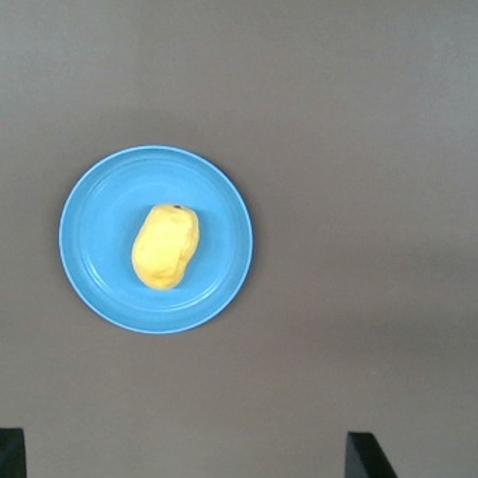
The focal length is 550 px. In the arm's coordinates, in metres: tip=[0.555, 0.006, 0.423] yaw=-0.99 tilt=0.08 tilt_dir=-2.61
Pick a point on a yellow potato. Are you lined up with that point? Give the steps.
Yellow potato: at (165, 243)
Spot straight below the gripper: (214, 224)
Error right in the picture: about -0.047 m
Error up in the picture: about -0.012 m
Picture right, in the arm's axes = (cos(yaw), sin(yaw)) = (cos(-0.99), sin(-0.99)) = (0.549, -0.836)
Picture up, in the arm's axes = (-sin(yaw), cos(yaw)) = (0.836, 0.549)
Move = error right * picture right + error up * picture up = -0.047 * (0.549, -0.836) + (-0.012) * (0.836, 0.549) = (-0.036, 0.033) m
Target = tip + move = (0.555, 0.006) + (-0.036, 0.033) = (0.519, 0.039) m
Length of the move = sqrt((-0.036)^2 + 0.033^2) = 0.049 m
Lined up (within 0.02 m)? 0.049 >= 0.02, so no
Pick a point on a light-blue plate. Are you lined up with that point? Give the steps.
Light-blue plate: at (108, 204)
Spot straight below the gripper: (214, 224)
Error right in the picture: about -0.110 m
Error up in the picture: about 0.022 m
Picture right, in the arm's axes = (cos(yaw), sin(yaw)) = (cos(-0.99), sin(-0.99)) = (0.549, -0.836)
Picture up, in the arm's axes = (-sin(yaw), cos(yaw)) = (0.836, 0.549)
Move = error right * picture right + error up * picture up = -0.110 * (0.549, -0.836) + 0.022 * (0.836, 0.549) = (-0.042, 0.104) m
Target = tip + move = (0.555, 0.006) + (-0.042, 0.104) = (0.513, 0.110) m
Length of the move = sqrt((-0.042)^2 + 0.104^2) = 0.112 m
Lined up (within 0.02 m)? 0.112 >= 0.02, so no
